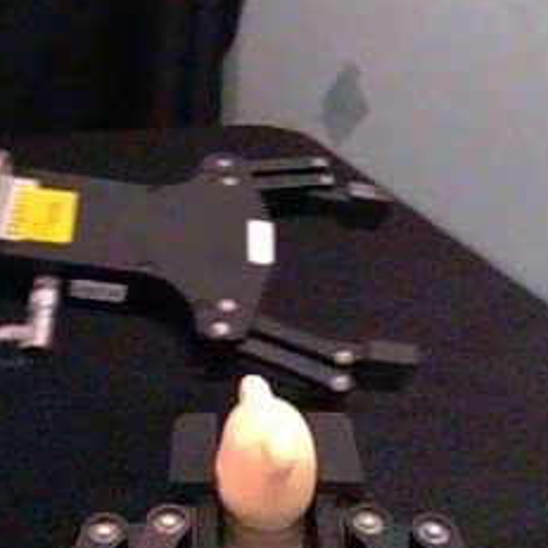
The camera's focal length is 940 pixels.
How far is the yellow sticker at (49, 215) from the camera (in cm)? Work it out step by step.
True size ≈ 2.1 cm
Endpoints: (13, 211), (74, 219)
Apparent size = √((74 − 13)² + (219 − 211)²) = 62 px
Distance = focal length × true size / apparent size = 940 × 2.1 / 62 = 31.8 cm
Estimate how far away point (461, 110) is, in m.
0.661
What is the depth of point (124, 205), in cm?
33.5
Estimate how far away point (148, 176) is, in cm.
73.1
